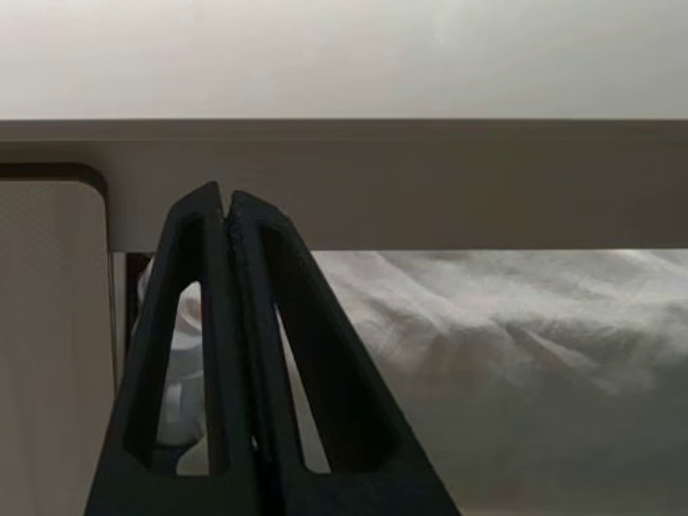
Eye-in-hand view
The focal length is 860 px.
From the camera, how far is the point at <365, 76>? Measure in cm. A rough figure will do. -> 50 centimeters
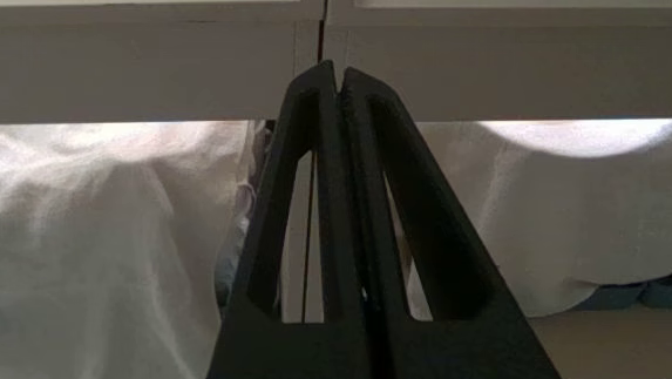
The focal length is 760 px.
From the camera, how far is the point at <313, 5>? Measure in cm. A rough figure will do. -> 45 centimeters
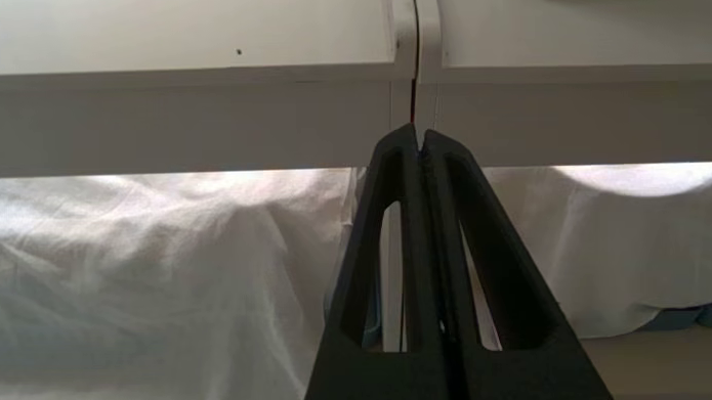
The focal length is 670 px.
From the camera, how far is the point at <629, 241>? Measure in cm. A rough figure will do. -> 75 centimeters
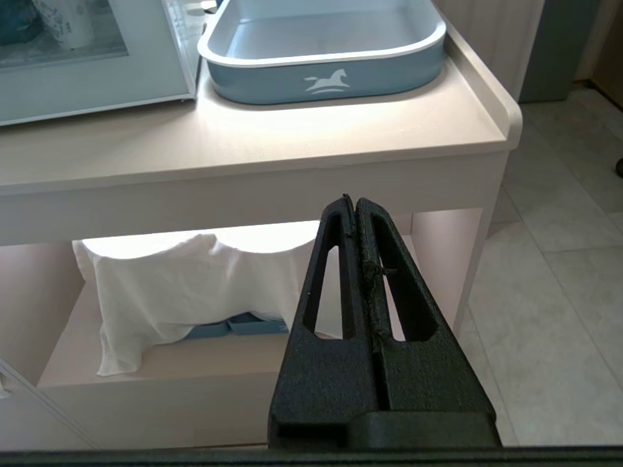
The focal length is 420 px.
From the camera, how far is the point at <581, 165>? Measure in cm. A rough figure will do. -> 173 centimeters
